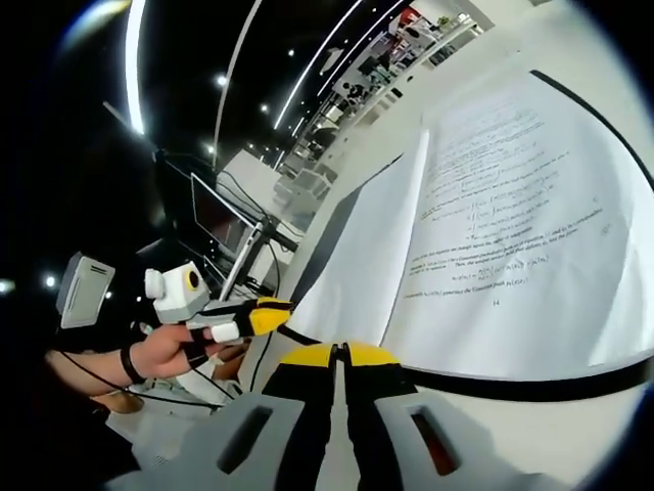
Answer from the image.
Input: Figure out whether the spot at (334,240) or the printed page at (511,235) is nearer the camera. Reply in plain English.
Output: The printed page at (511,235) is nearer.
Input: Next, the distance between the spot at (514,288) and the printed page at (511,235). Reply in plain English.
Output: Close to 3.2 cm.
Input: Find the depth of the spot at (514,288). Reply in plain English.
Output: 7.2 cm, roughly.
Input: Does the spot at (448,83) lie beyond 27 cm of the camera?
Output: yes
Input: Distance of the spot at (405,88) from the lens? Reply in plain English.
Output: The depth is 166.5 cm.
